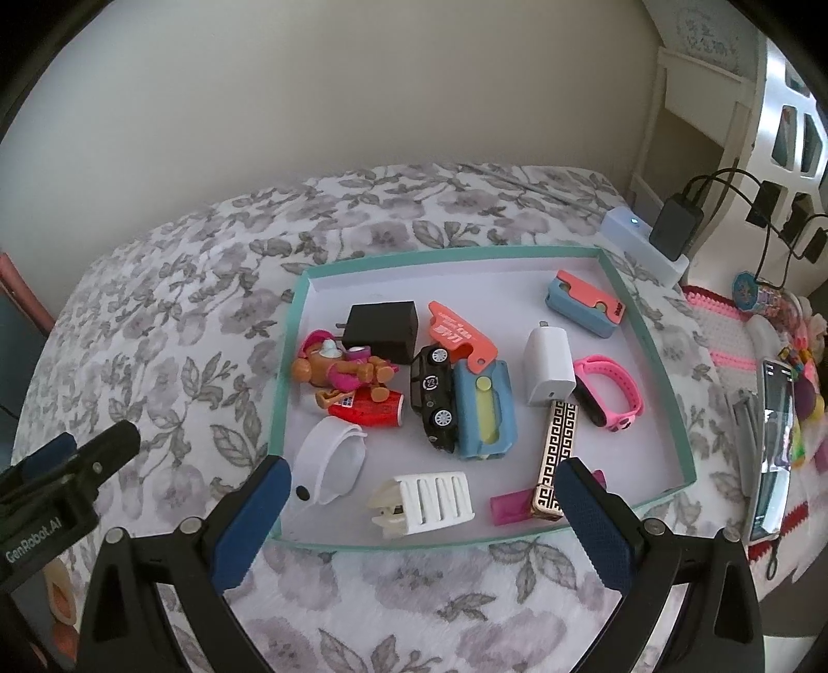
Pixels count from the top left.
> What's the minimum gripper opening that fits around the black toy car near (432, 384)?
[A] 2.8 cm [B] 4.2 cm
[A]
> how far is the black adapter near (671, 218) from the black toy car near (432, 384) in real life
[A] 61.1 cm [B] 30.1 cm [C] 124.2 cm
[B]
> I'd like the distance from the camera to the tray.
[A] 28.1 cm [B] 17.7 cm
[A]
